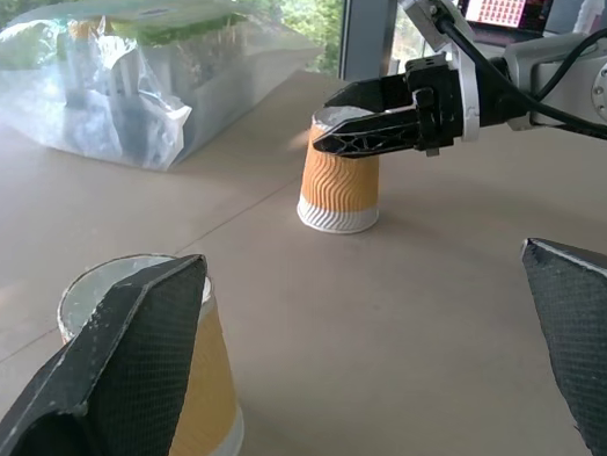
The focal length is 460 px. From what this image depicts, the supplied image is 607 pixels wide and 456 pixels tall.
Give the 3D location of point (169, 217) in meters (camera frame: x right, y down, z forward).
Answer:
(-0.111, -0.009, 0.386)

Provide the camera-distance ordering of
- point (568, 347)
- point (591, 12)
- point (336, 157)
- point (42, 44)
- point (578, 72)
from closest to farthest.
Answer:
point (568, 347) < point (578, 72) < point (336, 157) < point (42, 44) < point (591, 12)

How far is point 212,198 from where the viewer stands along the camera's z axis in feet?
1.368

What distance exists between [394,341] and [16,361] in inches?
8.23

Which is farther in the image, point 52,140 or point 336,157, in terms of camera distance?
point 52,140

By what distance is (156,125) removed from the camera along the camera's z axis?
0.425m

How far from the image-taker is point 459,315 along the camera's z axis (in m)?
0.286

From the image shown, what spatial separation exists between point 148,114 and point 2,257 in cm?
17.0

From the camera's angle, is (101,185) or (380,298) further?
(101,185)

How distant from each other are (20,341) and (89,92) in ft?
0.822

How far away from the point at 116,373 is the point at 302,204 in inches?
12.70

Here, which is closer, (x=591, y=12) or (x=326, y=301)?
(x=326, y=301)

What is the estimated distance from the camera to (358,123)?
0.315 meters

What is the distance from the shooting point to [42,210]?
1.288 ft

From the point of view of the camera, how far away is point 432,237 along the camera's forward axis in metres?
0.367

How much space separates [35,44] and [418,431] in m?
0.442

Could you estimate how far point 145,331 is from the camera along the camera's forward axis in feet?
0.234

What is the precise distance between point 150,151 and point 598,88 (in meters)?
0.366

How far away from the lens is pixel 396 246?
0.354m

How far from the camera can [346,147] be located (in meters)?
0.330

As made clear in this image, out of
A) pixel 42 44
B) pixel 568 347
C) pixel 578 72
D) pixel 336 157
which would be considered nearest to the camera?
pixel 568 347

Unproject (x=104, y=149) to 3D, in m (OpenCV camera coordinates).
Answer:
(-0.191, -0.076, 0.449)

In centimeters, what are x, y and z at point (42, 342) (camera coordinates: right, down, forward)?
(-14.7, 6.5, 26.0)
